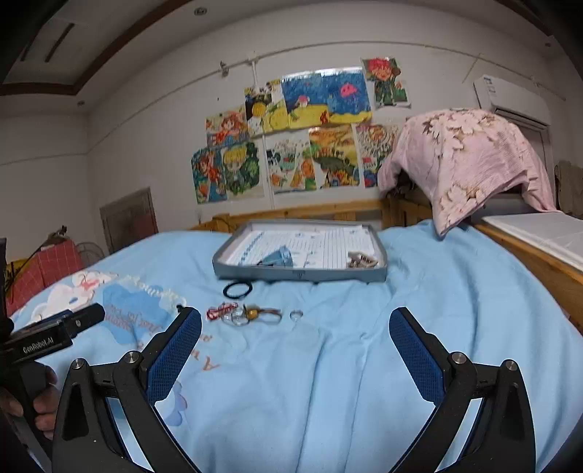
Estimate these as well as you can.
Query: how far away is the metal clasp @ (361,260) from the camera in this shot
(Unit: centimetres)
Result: 41.1 centimetres
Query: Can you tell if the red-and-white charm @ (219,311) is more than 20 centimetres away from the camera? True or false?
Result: true
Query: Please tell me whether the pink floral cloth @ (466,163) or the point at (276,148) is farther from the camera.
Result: the point at (276,148)
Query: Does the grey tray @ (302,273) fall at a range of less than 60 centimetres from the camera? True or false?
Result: true
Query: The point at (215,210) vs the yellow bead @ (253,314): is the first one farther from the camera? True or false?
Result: true
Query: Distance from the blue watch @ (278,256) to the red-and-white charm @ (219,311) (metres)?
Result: 0.161 metres
